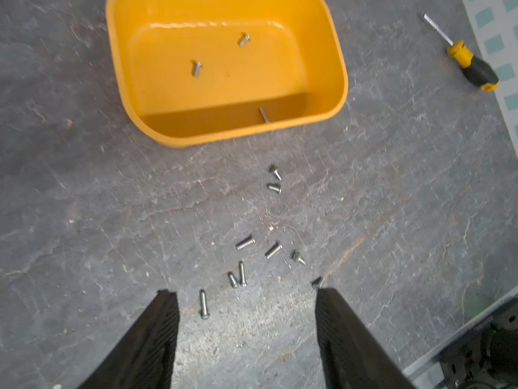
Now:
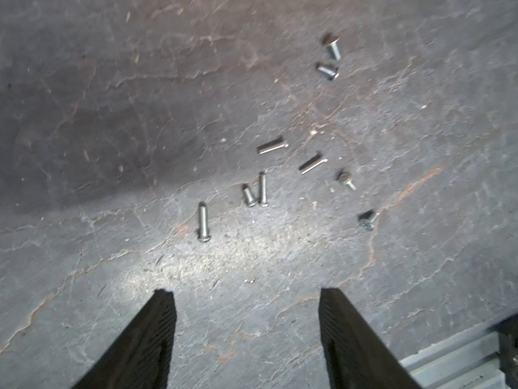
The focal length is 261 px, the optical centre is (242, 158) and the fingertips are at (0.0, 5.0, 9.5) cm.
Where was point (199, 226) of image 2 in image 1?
[201, 308]
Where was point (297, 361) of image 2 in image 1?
out of view
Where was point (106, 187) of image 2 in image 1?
[138, 289]
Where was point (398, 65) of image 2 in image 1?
[320, 175]
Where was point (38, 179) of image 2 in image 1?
[94, 290]
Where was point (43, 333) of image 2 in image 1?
out of view
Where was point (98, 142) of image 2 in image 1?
[132, 258]
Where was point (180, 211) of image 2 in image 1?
[187, 298]
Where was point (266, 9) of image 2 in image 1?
[232, 158]
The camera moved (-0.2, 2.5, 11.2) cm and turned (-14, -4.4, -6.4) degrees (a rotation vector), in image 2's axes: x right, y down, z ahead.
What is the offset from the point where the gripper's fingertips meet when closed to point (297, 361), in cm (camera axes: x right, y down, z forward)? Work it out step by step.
Same point in image 1: out of view, so can't triangulate
Estimated depth ≈ 21.4 cm
Right of the camera ≈ 4.5 cm
Down from the camera ≈ 15.7 cm
From the fingertips = (right, down, depth) - fingertips = (4.5, 15.7, 21.4) - (0.0, 5.0, 9.5) = (4.5, 10.7, 11.9) cm
Between the fingers? no
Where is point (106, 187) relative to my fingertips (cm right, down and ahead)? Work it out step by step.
Same point in image 1: (138, 289)
Lens distortion: small
Corrected for the turn = (138, 289) rotated by (14, 4.4, 6.4) degrees = (159, 205)
Shift in x = 159 - 106 = 53 px
Pixels from centre = 159 - 242 = -83 px
Depth = (focal length · move right - pixels from centre · move ahead) / shift = (261 · (-0.2) - (-83) · 11.2) / 53 = (-52.2 - (-929.6)) / 53 = 877.4 / 53 = 16.6 cm
Right of the camera = (x - centre x) · depth / focal length = (106 - 242) · 16.6 / 261 = -8.6 cm
Down from the camera = (y - centre y) · depth / focal length = (187 - 158) · 16.6 / 261 = 1.8 cm
From the fingertips = (right, down, depth) - fingertips = (-8.6, 1.8, 16.6) - (0.0, 5.0, 9.5) = (-8.6, -3.2, 7.1) cm
Between the fingers? no
